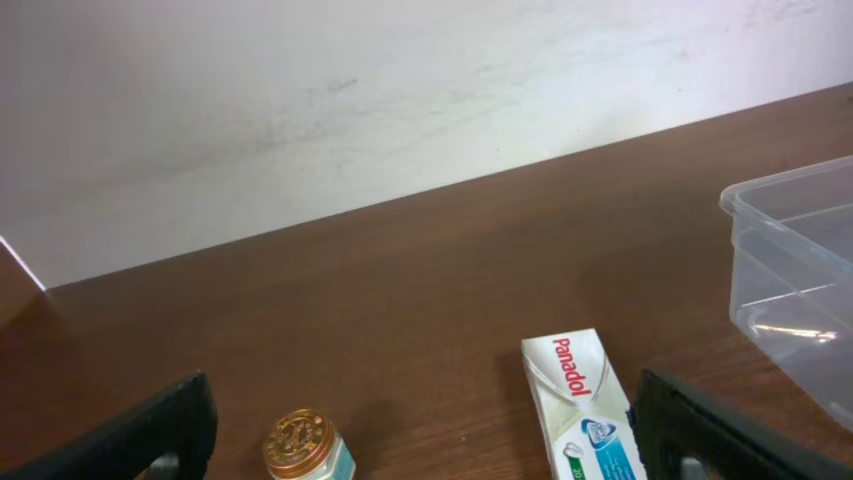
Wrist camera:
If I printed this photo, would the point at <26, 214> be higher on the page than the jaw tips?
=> yes
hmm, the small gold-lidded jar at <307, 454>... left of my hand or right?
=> left
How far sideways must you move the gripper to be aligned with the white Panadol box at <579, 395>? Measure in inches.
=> right 3.5 in
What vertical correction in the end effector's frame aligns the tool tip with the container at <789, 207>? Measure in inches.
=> down 1.2 in
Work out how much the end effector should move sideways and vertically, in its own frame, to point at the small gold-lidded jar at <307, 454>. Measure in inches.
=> left 2.5 in / down 5.2 in
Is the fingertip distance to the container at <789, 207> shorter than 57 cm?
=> yes
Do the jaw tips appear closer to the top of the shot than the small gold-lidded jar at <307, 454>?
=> yes
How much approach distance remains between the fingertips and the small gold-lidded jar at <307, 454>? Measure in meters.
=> 0.086 m
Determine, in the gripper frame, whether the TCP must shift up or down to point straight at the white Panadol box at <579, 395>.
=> down
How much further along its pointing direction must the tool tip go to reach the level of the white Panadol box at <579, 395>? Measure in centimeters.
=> 11.5 cm
